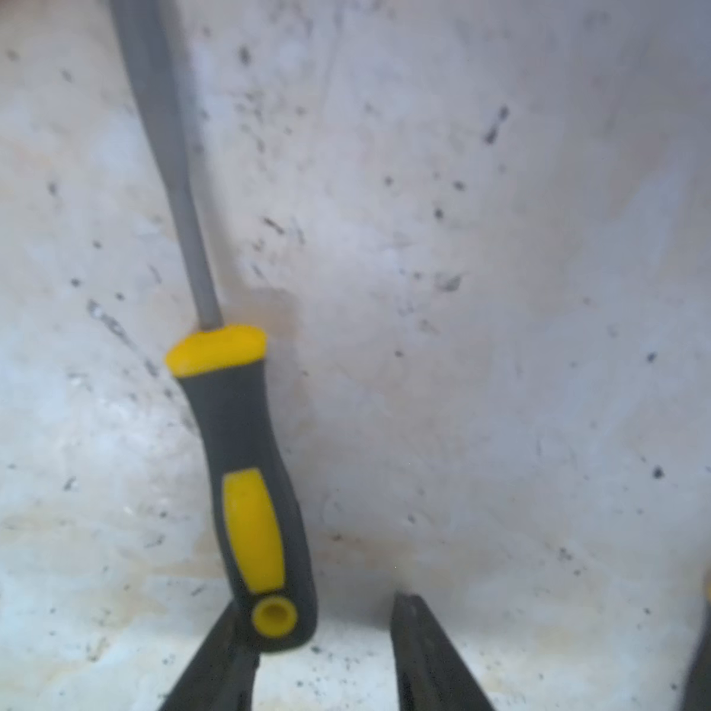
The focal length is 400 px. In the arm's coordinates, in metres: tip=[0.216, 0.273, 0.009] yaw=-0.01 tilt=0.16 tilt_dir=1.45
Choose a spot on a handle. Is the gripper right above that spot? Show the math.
Handle: pixel (215, 361)
Where the gripper would land: (331, 597)
Offset right in the picture ≈ -0.020 m
Offset up in the picture ≈ 0.058 m
Picture right, in the arm's axes = (cos(yaw), sin(yaw)) = (cos(-0.01), sin(-0.01)) = (1.000, -0.010)
Picture up, in the arm's axes = (-sin(yaw), cos(yaw)) = (0.010, 1.000)
Move = offset right × picture right + offset up × picture up = -0.020 × (1.000, -0.010) + 0.058 × (0.010, 1.000) = (-0.019, 0.058) m
Target = tip + move = (0.216, 0.273) + (-0.019, 0.058) = (0.197, 0.331) m
Distance to move = √((-0.019)² + 0.058²) = 0.061 m
Lined up (within 0.02 m)? 0.061 ≥ 0.02, so no
